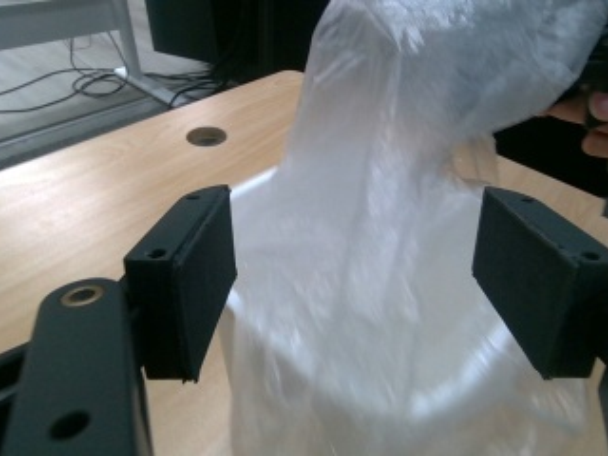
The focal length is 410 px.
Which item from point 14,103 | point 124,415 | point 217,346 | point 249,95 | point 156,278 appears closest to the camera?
point 124,415

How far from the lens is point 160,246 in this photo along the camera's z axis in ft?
0.260

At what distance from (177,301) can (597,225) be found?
0.501 meters

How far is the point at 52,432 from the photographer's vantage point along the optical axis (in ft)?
0.163

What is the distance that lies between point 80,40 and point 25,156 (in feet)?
3.462

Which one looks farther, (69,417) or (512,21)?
(512,21)

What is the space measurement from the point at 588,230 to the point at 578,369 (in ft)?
1.429

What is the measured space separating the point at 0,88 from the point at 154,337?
2271 millimetres

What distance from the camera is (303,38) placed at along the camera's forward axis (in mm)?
1586

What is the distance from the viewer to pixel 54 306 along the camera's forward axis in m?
0.071

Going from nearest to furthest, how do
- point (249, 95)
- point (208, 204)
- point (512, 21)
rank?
point (208, 204), point (512, 21), point (249, 95)

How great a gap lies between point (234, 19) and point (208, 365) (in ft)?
5.816

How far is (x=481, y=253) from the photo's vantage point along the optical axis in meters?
0.104

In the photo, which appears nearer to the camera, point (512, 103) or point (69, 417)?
point (69, 417)

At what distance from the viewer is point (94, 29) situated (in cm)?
173.8

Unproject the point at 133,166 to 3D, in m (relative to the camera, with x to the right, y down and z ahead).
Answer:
(-0.186, -0.068, 0.467)

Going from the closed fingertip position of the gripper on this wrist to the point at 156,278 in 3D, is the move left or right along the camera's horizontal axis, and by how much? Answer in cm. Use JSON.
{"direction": "left", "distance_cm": 3.8}

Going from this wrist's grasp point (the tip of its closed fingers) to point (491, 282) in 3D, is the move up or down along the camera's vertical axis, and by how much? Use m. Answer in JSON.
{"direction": "down", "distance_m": 0.018}

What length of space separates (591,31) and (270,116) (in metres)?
0.452

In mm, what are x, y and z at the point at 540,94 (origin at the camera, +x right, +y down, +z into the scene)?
(98, -56, 163)

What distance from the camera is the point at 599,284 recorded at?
0.228 feet

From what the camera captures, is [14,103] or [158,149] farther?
[14,103]

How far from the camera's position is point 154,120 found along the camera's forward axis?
0.543 m

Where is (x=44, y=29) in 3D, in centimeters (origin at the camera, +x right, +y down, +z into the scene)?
(-97.5, -75.0, 161.7)

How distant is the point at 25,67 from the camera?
6.634ft

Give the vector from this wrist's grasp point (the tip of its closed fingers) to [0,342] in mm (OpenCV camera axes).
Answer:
(-222, 85, 193)

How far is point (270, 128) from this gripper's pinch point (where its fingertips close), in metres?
0.463
